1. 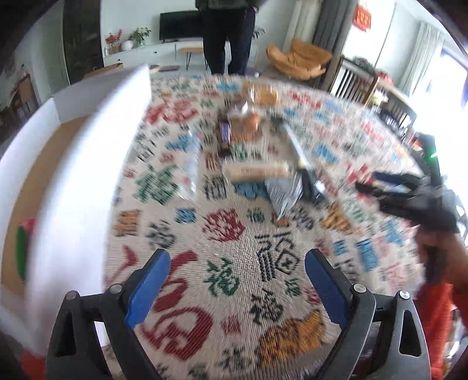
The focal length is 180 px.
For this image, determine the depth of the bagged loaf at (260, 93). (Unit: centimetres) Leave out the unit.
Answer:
35.8
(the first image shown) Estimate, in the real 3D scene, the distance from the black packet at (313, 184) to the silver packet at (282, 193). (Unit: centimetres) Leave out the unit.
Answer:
6.9
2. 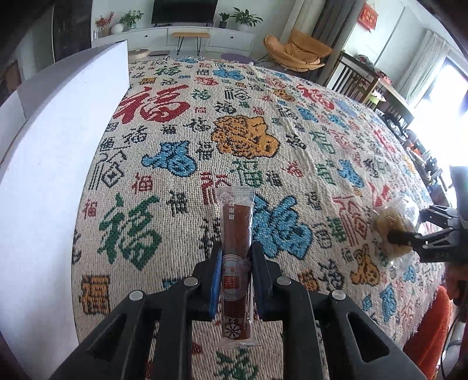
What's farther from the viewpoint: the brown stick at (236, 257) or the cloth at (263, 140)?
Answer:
cloth
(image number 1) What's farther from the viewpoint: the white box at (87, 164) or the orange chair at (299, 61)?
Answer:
orange chair
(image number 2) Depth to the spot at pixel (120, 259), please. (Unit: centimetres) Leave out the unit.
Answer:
12.1
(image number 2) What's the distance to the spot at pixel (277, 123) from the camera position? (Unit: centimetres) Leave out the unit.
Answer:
26.1
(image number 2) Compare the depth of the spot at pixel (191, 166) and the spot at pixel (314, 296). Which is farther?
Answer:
spot at pixel (191, 166)
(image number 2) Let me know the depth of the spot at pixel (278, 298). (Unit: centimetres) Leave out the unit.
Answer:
6.9
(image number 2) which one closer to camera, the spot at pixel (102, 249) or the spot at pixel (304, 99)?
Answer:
spot at pixel (102, 249)
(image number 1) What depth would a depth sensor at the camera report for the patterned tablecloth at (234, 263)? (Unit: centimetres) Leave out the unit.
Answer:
19.1
